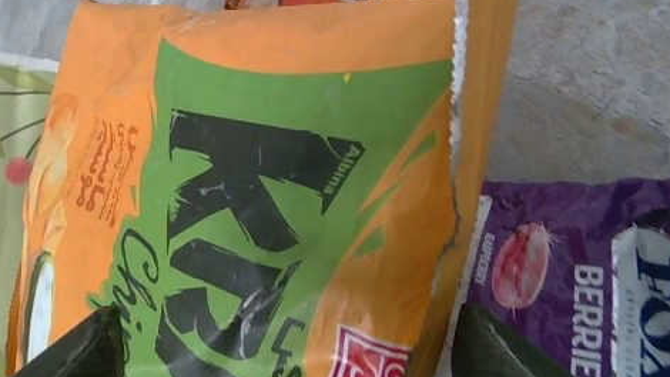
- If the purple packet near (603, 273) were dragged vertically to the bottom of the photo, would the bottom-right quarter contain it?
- Yes.
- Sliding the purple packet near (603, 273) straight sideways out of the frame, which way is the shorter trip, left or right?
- Right.
